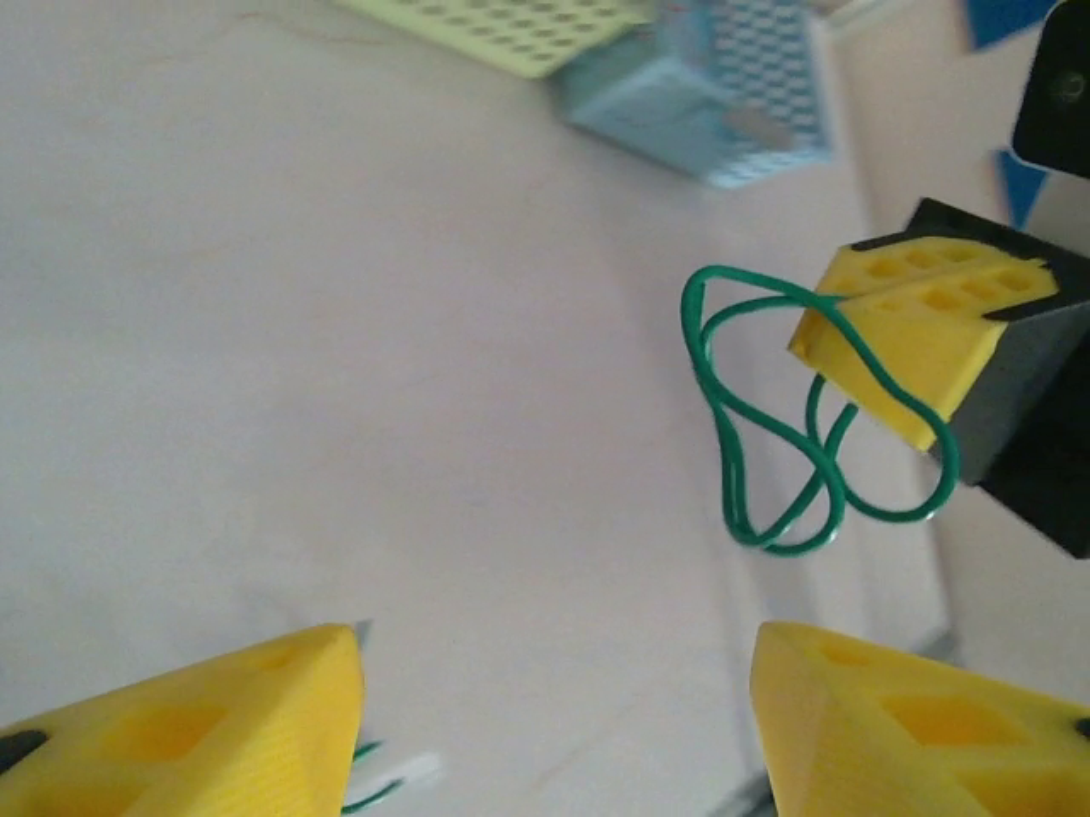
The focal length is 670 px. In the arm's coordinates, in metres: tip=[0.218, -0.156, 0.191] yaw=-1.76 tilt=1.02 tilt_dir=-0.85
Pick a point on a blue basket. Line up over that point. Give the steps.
Blue basket: at (709, 89)
Where the gripper would land: (169, 631)
Offset right in the picture: about 0.205 m
Offset up in the picture: about 0.279 m
Picture right, in the arm's axes = (cos(yaw), sin(yaw)) = (cos(-1.76), sin(-1.76)) = (-0.188, -0.982)
Picture up, in the arm's axes = (-sin(yaw), cos(yaw)) = (0.982, -0.188)
Move = offset right * picture right + offset up * picture up = 0.205 * (-0.188, -0.982) + 0.279 * (0.982, -0.188) = (0.235, -0.254) m
New position = tip + move = (0.218, -0.156) + (0.235, -0.254) = (0.453, -0.410) m
Distance to move = sqrt(0.235^2 + (-0.254)^2) = 0.346 m
Lined up already (within 0.02 m)? 0.346 >= 0.02, so no
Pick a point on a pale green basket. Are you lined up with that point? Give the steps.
Pale green basket: at (528, 38)
Where the gripper would land: (169, 631)
Offset right in the picture: about 0.118 m
Offset up in the picture: about 0.290 m
Picture right, in the arm's axes = (cos(yaw), sin(yaw)) = (cos(-1.76), sin(-1.76)) = (-0.188, -0.982)
Picture up, in the arm's axes = (-sin(yaw), cos(yaw)) = (0.982, -0.188)
Move = offset right * picture right + offset up * picture up = 0.118 * (-0.188, -0.982) + 0.290 * (0.982, -0.188) = (0.263, -0.170) m
New position = tip + move = (0.218, -0.156) + (0.263, -0.170) = (0.481, -0.326) m
Distance to move = sqrt(0.263^2 + (-0.170)^2) = 0.313 m
Lined up (within 0.02 m)? 0.313 >= 0.02, so no
